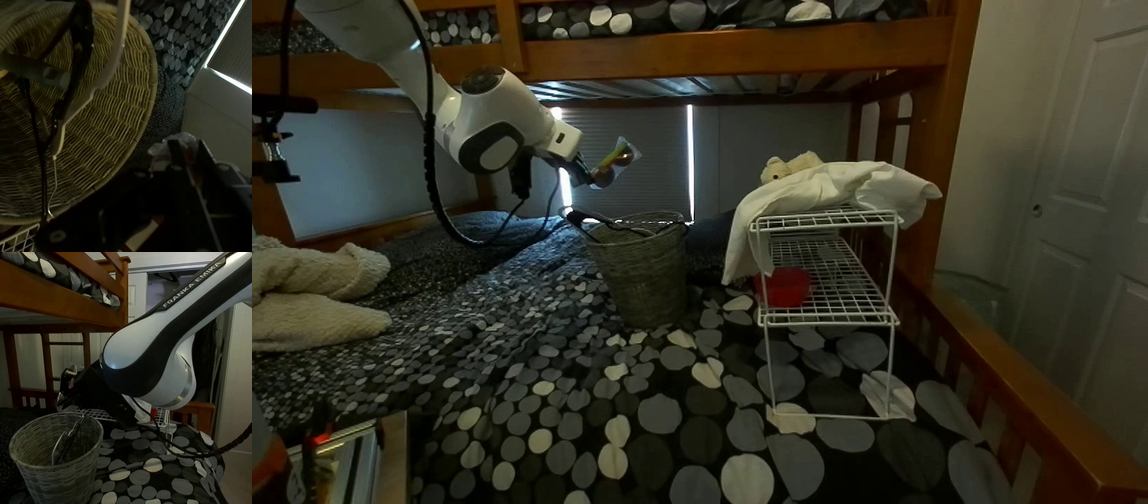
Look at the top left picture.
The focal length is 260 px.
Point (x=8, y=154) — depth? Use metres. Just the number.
0.404

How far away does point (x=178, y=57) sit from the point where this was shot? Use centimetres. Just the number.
104.7

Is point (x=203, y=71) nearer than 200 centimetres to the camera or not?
yes

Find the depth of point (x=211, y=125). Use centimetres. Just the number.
141.5

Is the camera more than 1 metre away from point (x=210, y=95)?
yes

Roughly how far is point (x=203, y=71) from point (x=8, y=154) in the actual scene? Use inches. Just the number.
47.0

